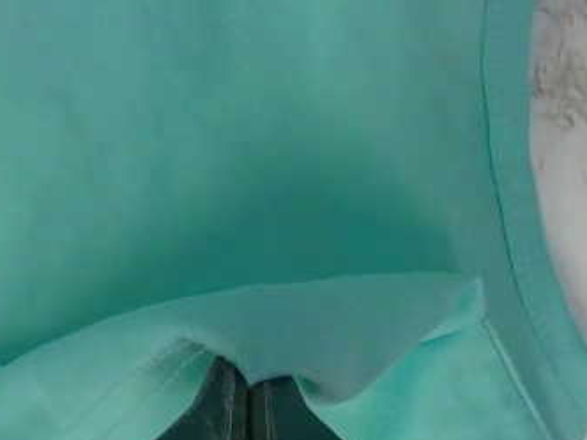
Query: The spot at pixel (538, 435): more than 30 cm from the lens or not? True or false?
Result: false
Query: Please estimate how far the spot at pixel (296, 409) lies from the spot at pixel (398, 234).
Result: approximately 14.2 cm
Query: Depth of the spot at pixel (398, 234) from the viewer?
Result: approximately 24.1 cm
